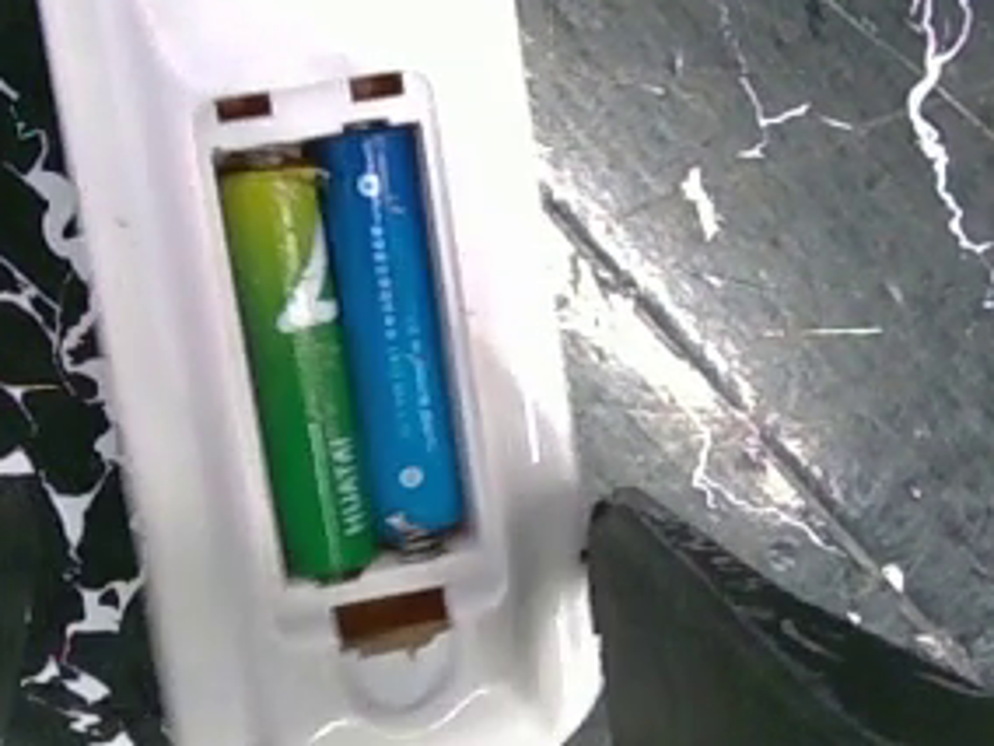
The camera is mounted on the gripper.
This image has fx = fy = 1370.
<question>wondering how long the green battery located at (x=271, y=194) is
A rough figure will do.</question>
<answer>4 cm</answer>
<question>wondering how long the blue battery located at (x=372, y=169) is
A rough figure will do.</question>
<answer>4 cm</answer>
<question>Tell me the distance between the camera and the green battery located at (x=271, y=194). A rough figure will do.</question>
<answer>13 cm</answer>
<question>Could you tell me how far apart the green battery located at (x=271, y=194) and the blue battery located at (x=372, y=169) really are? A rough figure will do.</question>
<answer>1 cm</answer>
